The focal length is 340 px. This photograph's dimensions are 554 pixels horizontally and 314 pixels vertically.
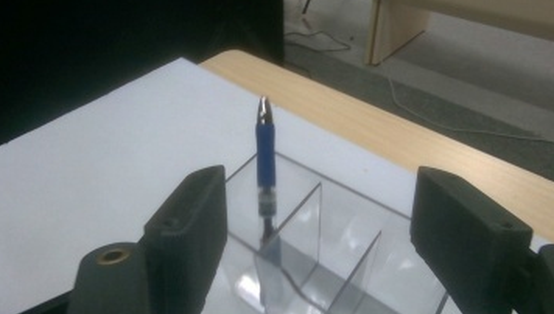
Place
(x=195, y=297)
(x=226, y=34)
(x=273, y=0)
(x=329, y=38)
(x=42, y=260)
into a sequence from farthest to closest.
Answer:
(x=329, y=38) → (x=226, y=34) → (x=273, y=0) → (x=42, y=260) → (x=195, y=297)

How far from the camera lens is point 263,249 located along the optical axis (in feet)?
0.543

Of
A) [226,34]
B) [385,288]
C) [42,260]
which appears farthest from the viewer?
[226,34]

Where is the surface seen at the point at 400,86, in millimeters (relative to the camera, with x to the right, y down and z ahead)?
(595, -340, 1610)

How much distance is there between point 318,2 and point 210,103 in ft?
7.321

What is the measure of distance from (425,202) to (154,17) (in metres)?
1.174

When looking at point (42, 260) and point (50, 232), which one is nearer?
point (42, 260)

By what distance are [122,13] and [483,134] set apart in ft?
4.481

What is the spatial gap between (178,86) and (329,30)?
178.9 cm

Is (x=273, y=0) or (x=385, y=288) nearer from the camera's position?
(x=385, y=288)

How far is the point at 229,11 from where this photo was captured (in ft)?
4.521

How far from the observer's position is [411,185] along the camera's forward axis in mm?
316

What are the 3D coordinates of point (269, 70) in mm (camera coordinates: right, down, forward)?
(-10, -132, 522)

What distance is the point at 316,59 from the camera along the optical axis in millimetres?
1825

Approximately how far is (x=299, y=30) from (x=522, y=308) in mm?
2162

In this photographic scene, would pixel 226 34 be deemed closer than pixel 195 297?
No

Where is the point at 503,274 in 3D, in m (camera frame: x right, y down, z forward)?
(0.046, 0.024, 0.066)

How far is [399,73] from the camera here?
168.3 centimetres

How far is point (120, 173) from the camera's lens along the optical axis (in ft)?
1.160

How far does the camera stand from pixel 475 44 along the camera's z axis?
6.127ft

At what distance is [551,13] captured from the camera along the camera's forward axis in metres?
1.160

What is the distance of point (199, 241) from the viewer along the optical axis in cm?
7.4

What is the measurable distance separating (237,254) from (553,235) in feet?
0.947
